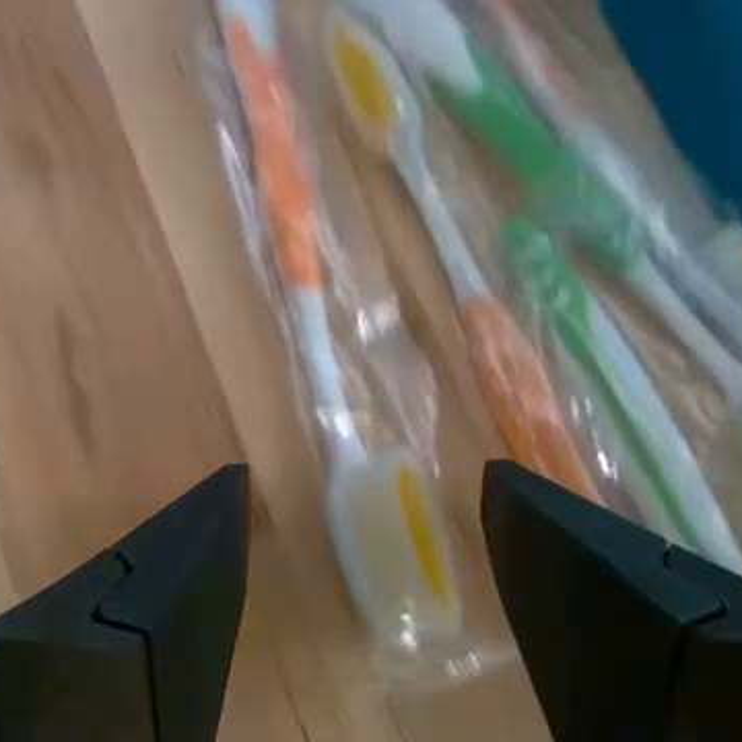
To be level with the yellow-headed brush near [409, 532], the gripper must still advance 0.5 cm.
In the wrist view, the vertical jog that puts the tool tip in line with the yellow-headed brush near [409, 532] is 1.3 cm down.
Relative to the jaws, the side-to-side position of the yellow-headed brush near [409, 532] is 0.6 cm to the right.
